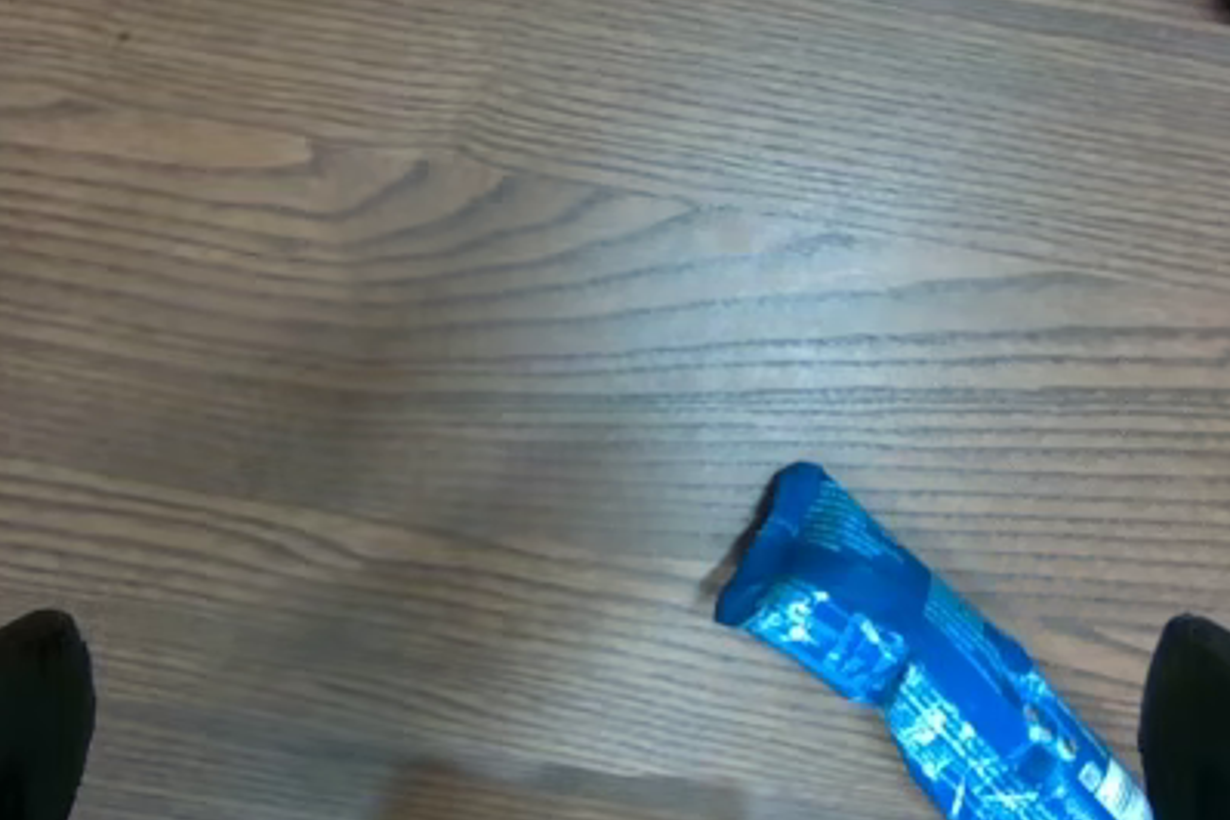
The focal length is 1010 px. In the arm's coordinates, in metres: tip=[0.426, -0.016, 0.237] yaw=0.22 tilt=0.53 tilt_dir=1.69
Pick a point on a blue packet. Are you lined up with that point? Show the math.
Blue packet: pixel (836, 596)
Where the gripper would land: (558, 471)
Gap right in the picture ≈ 0.085 m
Gap up in the picture ≈ -0.035 m
Picture right, in the arm's axes = (cos(yaw), sin(yaw)) = (cos(0.22), sin(0.22)) = (0.976, 0.218)
Picture up, in the arm's axes = (-sin(yaw), cos(yaw)) = (-0.218, 0.976)
Move = gap right × picture right + gap up × picture up = 0.085 × (0.976, 0.218) + (-0.035) × (-0.218, 0.976) = (0.091, -0.016) m
Goal = tip + move = (0.426, -0.016) + (0.091, -0.016) = (0.517, -0.032) m
Length of the move = √(0.091² + (-0.016)²) = 0.092 m
Lined up (within 0.02 m)? 0.092 ≥ 0.02, so no
